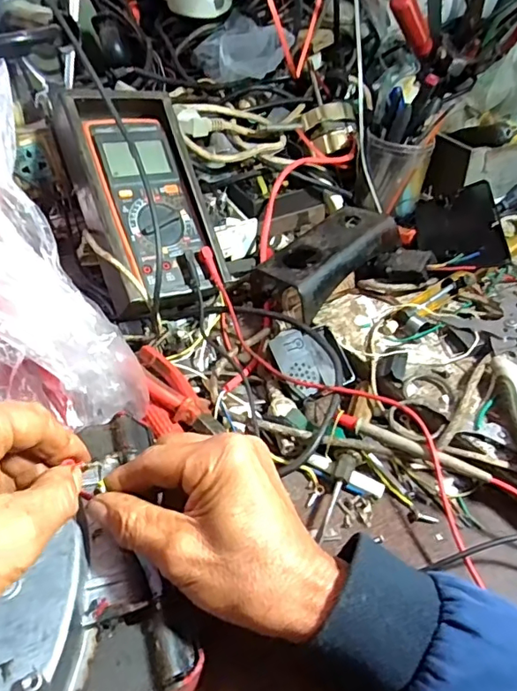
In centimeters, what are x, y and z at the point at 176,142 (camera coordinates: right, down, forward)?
(-8.0, -19.9, 50.8)

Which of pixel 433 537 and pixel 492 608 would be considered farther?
pixel 433 537

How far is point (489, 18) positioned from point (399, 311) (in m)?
0.532

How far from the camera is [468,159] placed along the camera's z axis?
1.982 ft

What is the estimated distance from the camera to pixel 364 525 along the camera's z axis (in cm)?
35.3

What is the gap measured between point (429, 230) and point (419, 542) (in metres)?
0.343

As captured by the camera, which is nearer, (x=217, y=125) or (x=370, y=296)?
(x=370, y=296)

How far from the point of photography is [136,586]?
0.272 metres

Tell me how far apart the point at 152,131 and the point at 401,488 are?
1.310 ft

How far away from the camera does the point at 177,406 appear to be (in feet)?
1.276

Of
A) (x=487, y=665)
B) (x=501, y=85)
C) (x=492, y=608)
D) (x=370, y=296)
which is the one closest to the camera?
(x=487, y=665)

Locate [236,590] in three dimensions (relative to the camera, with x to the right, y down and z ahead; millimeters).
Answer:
(-10, 112, 238)

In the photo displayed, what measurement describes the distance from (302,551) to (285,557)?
10 millimetres

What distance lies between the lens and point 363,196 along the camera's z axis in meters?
0.645

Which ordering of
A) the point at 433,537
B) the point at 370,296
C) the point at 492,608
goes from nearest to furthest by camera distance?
the point at 492,608 < the point at 433,537 < the point at 370,296

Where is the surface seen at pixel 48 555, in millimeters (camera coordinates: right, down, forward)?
(-108, 108, 266)

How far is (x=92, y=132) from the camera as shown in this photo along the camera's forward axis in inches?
19.11

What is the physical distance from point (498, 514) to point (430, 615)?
15.1 centimetres

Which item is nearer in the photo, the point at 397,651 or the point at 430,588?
the point at 397,651

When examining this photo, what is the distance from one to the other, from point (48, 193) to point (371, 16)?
0.566 meters

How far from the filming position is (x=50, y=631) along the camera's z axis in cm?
23.9

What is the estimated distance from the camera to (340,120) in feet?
2.081

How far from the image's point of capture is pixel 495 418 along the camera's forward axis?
380mm
